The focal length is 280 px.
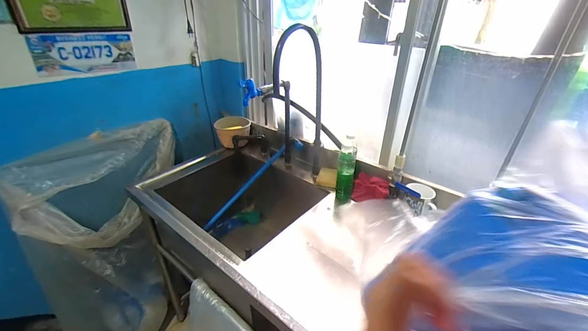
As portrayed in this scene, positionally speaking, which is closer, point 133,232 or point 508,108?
point 508,108

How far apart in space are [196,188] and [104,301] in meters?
0.629

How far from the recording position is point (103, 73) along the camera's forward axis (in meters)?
1.030

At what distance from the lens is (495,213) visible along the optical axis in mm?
343

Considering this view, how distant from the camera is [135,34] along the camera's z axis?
3.562 ft

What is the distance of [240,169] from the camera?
1.303 metres

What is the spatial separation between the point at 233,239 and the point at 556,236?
1.259 meters

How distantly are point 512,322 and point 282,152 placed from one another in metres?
0.955

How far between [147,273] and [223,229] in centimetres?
37.5

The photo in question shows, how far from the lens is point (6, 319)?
1106 mm

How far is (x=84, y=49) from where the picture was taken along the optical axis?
0.998 meters

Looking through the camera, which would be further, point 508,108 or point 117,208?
point 117,208

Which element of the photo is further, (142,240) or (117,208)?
(117,208)

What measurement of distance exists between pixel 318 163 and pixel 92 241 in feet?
3.007

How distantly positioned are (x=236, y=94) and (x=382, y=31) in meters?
0.854

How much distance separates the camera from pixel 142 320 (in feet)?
4.093

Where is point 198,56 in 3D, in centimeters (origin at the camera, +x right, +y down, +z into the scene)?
(-42.1, -47.9, 123.1)

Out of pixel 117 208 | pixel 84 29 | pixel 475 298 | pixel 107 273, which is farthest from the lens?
pixel 117 208

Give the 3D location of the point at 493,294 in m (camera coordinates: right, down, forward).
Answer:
(0.207, 0.134, 0.290)

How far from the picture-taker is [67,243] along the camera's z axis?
1.001m

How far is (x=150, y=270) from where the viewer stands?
1.256 metres

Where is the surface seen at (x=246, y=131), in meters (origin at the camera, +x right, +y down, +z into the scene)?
(-0.220, -0.159, 1.304)

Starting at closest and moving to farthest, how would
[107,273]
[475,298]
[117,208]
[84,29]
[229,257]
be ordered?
1. [475,298]
2. [229,257]
3. [84,29]
4. [107,273]
5. [117,208]
